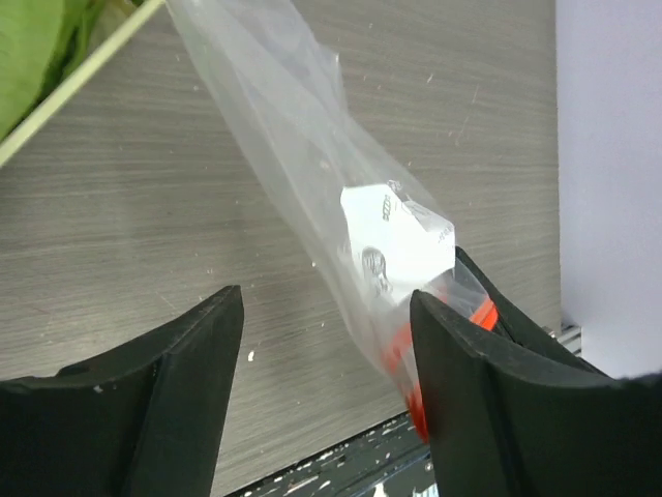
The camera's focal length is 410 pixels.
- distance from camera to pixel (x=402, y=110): 0.463 m
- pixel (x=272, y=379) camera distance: 0.373 m
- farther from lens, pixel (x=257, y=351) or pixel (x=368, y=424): pixel (x=368, y=424)
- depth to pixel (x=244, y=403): 0.357 m
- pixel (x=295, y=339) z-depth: 0.386 m
